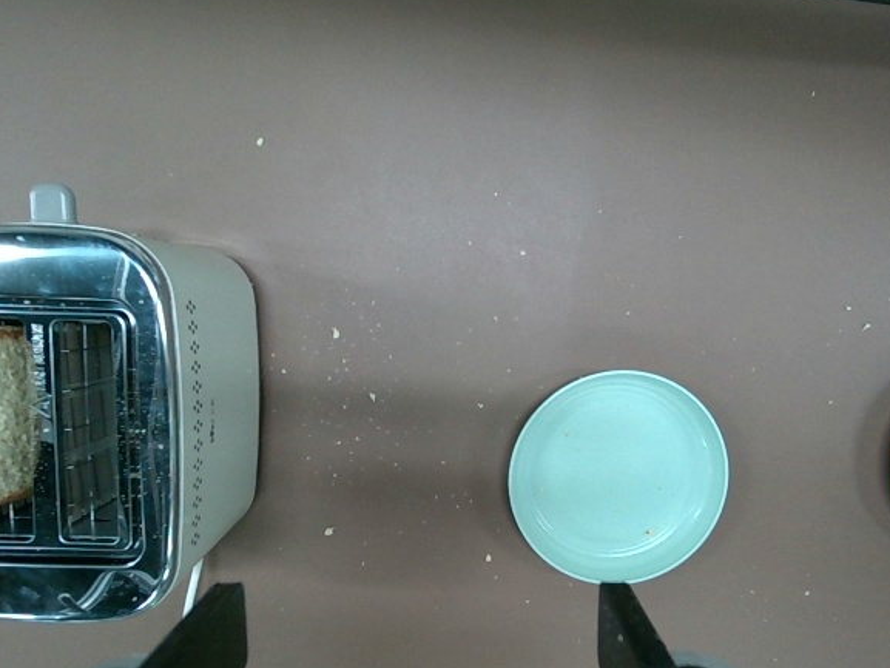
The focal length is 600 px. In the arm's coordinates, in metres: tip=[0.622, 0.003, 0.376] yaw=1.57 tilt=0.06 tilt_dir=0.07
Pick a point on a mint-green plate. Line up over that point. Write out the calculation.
Mint-green plate: pixel (620, 474)
Spot straight below the gripper: (448, 377)
Error right in the image ≈ 0.157 m
Error up in the image ≈ -0.092 m
Image right, in the arm's axes = (cos(yaw), sin(yaw)) = (cos(1.57), sin(1.57)) = (0.001, 1.000)
Image up, in the arm's axes = (-sin(yaw), cos(yaw)) = (-1.000, 0.001)
Move = error right * image right + error up * image up = 0.157 * (0.001, 1.000) + (-0.092) * (-1.000, 0.001) = (0.092, 0.157) m
Goal = tip + move = (0.622, 0.003) + (0.092, 0.157) = (0.714, 0.160) m
Length of the move = sqrt(0.092^2 + 0.157^2) = 0.182 m
Lined up before the move (within 0.02 m)? 0.182 >= 0.02, so no
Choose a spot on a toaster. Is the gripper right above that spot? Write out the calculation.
Toaster: pixel (196, 409)
Spot straight below the gripper: (448, 377)
Error right in the image ≈ -0.162 m
Error up in the image ≈ 0.006 m (measured parallel to the ground, though from here the point appears below the landing spot)
Image right, in the arm's axes = (cos(yaw), sin(yaw)) = (cos(1.57), sin(1.57)) = (0.001, 1.000)
Image up, in the arm's axes = (-sin(yaw), cos(yaw)) = (-1.000, 0.001)
Move = error right * image right + error up * image up = -0.162 * (0.001, 1.000) + 0.006 * (-1.000, 0.001) = (-0.006, -0.162) m
Goal = tip + move = (0.622, 0.003) + (-0.006, -0.162) = (0.616, -0.159) m
Length of the move = sqrt((-0.006)^2 + (-0.162)^2) = 0.162 m
Lined up (within 0.02 m)? 0.162 >= 0.02, so no
